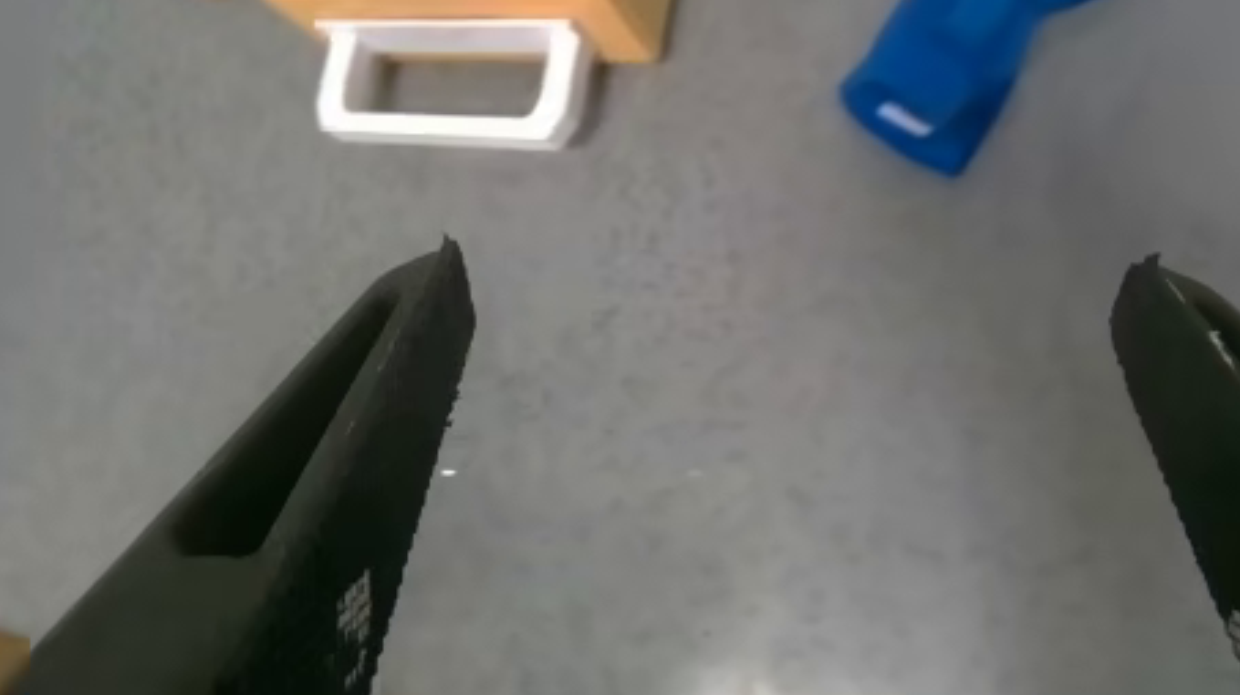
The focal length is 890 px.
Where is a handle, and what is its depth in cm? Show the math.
Location: (362, 39)
Edges: (455, 20), (455, 146)
Apparent size = 146 − 20 = 126 px
Real size ≈ 6.3 cm
Depth = focal length × real size / apparent size = 890 × 6.3 / 126 = 44.5 cm
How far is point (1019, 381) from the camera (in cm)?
38.8
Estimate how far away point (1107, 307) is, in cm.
38.4
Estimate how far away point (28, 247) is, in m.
0.56
